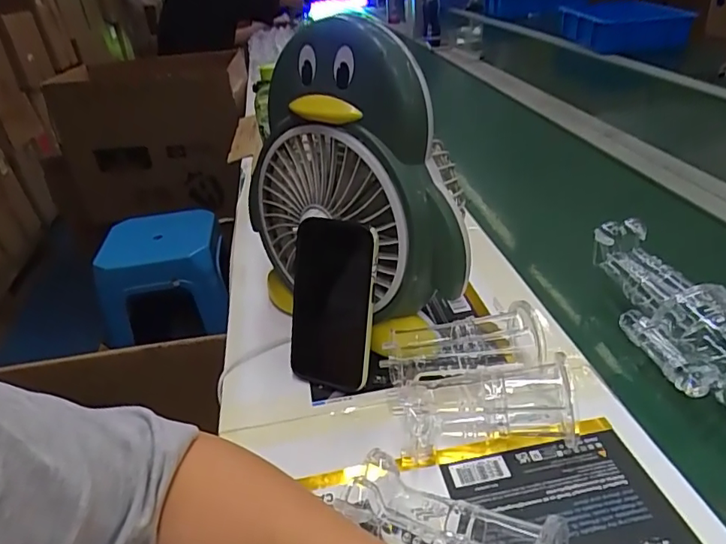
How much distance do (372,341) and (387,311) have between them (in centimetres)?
3.9

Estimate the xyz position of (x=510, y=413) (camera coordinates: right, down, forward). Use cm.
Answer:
(11.7, 11.1, 41.8)

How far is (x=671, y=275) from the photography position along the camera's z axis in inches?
20.14

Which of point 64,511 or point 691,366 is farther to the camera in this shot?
point 691,366

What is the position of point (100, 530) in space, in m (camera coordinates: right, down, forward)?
(-0.140, 0.138, 0.279)

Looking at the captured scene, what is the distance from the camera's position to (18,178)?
2.388 m

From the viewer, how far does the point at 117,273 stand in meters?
1.361

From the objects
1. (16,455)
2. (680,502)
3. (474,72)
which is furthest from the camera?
(474,72)

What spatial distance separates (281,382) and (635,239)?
0.395 metres

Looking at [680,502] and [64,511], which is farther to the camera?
[680,502]

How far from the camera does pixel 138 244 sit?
1.449 meters

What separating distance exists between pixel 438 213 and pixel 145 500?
30.3 cm

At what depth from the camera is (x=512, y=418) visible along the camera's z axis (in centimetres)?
41.8

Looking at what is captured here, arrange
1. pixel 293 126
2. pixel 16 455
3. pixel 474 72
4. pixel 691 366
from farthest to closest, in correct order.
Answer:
1. pixel 474 72
2. pixel 293 126
3. pixel 691 366
4. pixel 16 455

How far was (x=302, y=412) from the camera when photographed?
0.473 meters

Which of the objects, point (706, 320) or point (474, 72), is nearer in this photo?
point (706, 320)

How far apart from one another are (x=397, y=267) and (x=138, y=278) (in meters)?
1.067

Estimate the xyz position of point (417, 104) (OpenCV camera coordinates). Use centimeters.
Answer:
(4.5, -13.9, 44.5)

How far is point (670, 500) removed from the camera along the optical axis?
0.362 m

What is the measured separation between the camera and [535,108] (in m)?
1.339

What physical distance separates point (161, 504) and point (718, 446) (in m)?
0.411

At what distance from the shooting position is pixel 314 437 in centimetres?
44.4

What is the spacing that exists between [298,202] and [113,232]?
1.195m
